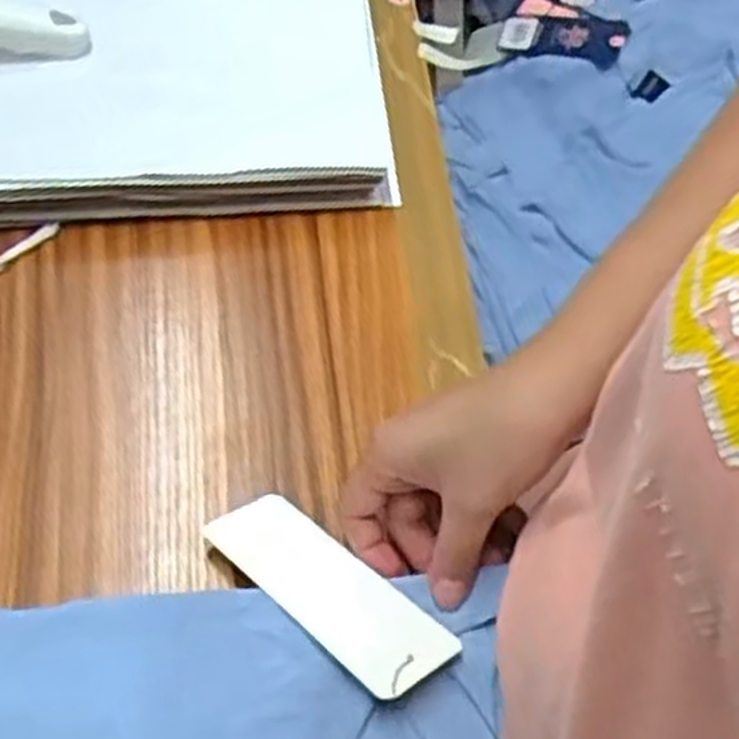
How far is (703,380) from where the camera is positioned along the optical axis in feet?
0.740

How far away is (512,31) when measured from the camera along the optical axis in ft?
3.649

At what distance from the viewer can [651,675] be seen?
27.0 cm

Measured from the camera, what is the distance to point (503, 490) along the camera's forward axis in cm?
42.0

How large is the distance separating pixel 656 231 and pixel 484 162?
2.108ft

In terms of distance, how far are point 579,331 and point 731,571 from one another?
212mm

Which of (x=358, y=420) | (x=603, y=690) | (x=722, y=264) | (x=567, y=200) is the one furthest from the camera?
(x=567, y=200)

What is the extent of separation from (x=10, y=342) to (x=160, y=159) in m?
0.148

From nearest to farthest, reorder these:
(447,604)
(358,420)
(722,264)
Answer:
(722,264) → (447,604) → (358,420)

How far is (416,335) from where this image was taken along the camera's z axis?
556mm

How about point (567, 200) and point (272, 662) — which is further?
point (567, 200)

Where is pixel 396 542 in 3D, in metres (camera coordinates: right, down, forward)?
(0.012, 0.077, 0.471)

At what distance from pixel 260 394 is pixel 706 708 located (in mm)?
319

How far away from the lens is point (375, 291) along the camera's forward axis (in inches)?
22.51

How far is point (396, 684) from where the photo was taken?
1.371 ft

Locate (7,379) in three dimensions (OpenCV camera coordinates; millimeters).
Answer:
(-183, 5, 522)

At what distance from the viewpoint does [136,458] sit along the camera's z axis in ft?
1.654

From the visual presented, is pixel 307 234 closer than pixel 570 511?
No

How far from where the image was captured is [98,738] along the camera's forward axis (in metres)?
0.396

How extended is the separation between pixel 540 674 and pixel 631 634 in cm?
9.6

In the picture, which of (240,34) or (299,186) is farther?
(240,34)

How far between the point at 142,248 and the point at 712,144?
0.996 ft

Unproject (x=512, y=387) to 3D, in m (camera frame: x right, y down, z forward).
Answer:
(0.056, 0.008, 0.425)
